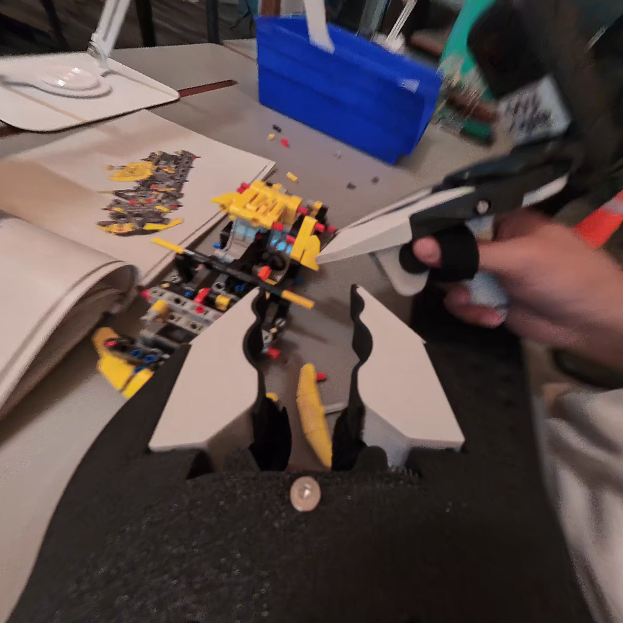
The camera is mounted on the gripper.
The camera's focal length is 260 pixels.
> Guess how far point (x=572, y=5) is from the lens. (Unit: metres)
0.128 m
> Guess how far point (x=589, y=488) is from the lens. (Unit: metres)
0.179 m
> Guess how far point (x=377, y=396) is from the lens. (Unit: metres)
0.073 m
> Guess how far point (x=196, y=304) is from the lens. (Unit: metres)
0.176 m
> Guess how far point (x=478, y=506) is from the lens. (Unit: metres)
0.051 m
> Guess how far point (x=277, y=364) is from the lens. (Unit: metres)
0.195 m
